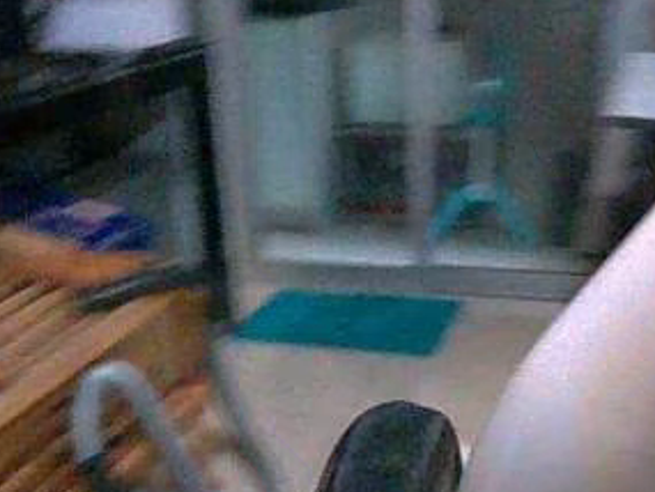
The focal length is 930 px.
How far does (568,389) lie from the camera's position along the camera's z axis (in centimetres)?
5.7

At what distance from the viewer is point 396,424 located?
0.074 metres

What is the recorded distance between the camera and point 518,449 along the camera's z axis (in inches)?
2.34

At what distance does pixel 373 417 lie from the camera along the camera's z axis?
0.253 feet

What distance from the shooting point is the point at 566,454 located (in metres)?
0.057

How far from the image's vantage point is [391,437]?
7.2cm

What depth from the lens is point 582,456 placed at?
5.6 cm

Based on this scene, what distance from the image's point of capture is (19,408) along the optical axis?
41.98 inches
